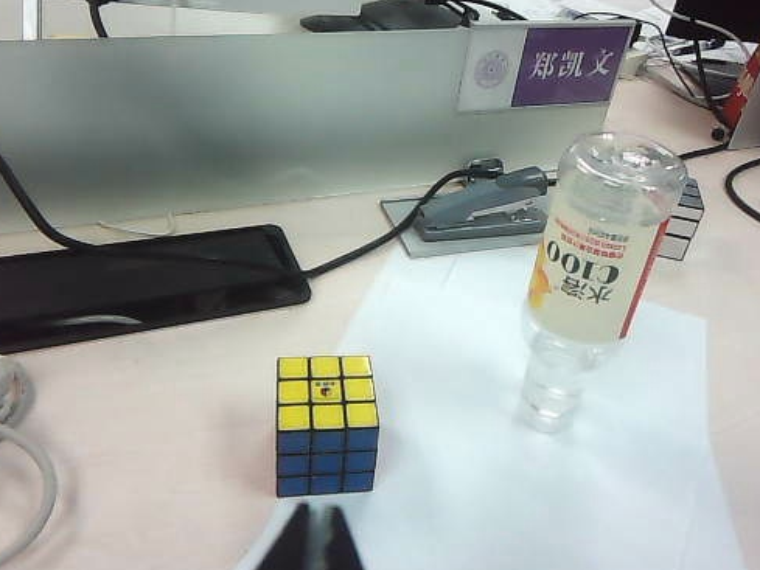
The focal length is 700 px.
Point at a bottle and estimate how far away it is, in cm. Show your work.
Position in the image: (620, 185)
Edges: (537, 263), (637, 301)
Size in the image = √((637 - 537)² + (301 - 263)²) = 107 px
True size ≈ 5.9 cm
Depth = focal length × true size / size in the image = 700 × 5.9 / 107 = 38.6 cm
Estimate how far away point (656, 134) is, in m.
0.890
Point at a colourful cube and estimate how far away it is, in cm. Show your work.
Position in the image: (328, 407)
Edges: (327, 356), (327, 493)
Size in the image = 493 - 356 = 137 px
True size ≈ 7.8 cm
Depth = focal length × true size / size in the image = 700 × 7.8 / 137 = 39.9 cm
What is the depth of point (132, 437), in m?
0.435
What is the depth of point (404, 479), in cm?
43.0
